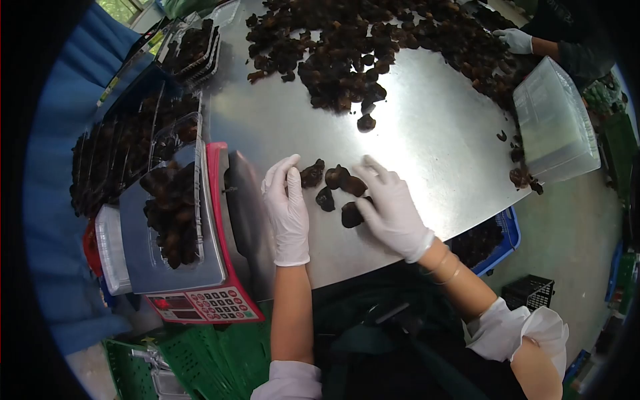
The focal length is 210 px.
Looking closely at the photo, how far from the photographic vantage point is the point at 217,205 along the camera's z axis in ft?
0.880

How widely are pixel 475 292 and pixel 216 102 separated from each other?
1008 millimetres

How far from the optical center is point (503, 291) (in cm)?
94.6

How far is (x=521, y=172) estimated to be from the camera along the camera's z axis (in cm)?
30.0

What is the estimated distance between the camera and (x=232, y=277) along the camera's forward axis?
25.6 cm

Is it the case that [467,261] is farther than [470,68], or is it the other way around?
[467,261]

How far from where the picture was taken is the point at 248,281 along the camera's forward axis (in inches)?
12.11

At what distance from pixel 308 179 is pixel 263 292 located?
0.226 metres

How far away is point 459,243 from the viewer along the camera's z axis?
86.7cm

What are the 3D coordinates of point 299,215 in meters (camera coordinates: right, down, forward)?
(-0.049, 0.017, 0.277)

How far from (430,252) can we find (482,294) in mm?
130

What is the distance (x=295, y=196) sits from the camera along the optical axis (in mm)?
276

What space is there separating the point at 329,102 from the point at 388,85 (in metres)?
0.129

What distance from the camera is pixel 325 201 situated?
0.322 metres

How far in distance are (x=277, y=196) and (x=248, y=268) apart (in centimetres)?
14.0

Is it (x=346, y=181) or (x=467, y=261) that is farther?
(x=467, y=261)

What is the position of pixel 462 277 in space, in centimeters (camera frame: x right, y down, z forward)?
(18.9, 11.1, 24.7)

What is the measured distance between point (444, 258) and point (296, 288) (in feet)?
0.718

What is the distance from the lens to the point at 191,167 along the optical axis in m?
0.225

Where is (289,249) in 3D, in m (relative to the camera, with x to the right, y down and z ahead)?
(-0.064, 0.066, 0.281)
